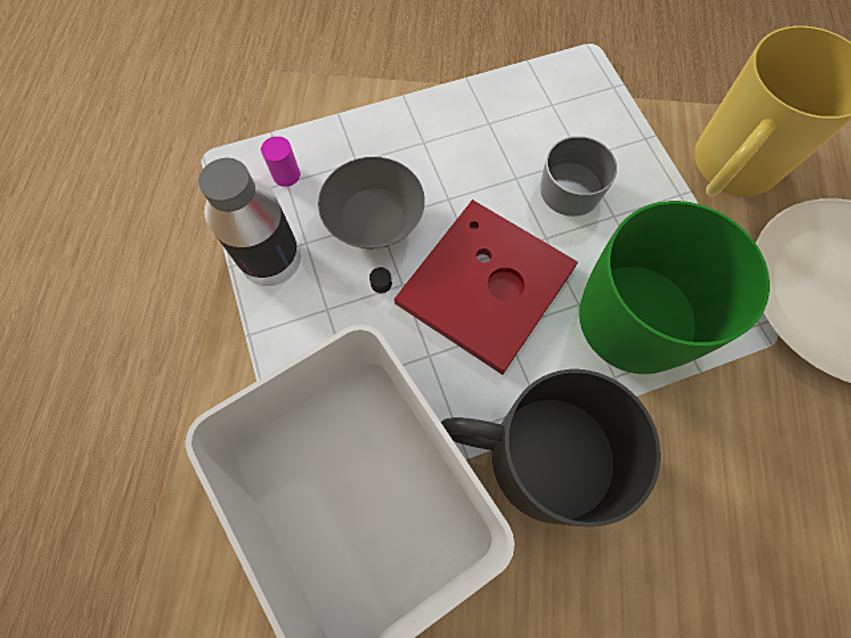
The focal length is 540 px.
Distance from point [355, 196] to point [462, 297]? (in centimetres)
12.2 cm
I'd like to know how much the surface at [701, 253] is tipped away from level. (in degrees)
87°
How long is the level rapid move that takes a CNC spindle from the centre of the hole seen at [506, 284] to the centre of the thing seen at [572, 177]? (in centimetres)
10.7 cm
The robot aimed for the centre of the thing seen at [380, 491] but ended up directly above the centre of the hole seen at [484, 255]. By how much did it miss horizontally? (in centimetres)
19.4 cm
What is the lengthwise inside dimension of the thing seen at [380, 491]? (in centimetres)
14.9 cm
